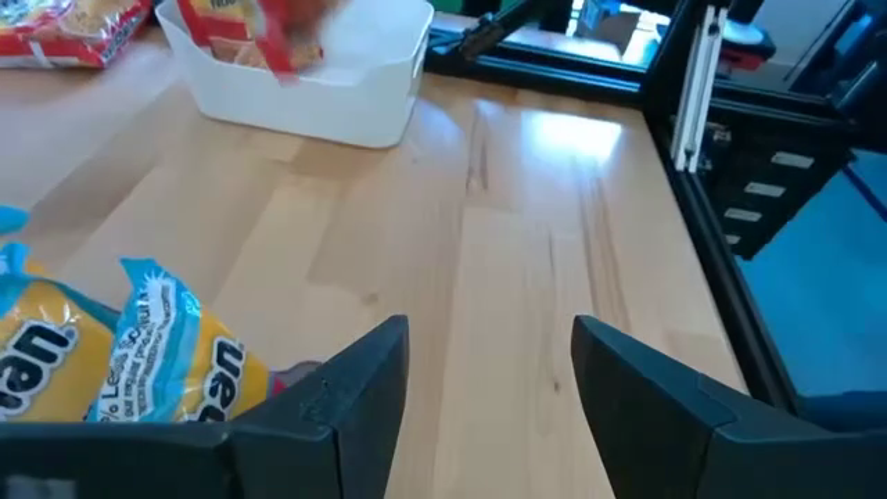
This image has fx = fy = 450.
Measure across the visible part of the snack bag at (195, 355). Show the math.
Actual size ≈ 4.6 cm
Edge pixels: (116, 339), (270, 372)
Size in the image = √((270 - 116)² + (372 - 339)²) = 157 px
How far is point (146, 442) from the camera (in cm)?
3.5
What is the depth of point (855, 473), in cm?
4.0
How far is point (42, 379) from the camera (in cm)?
13.0
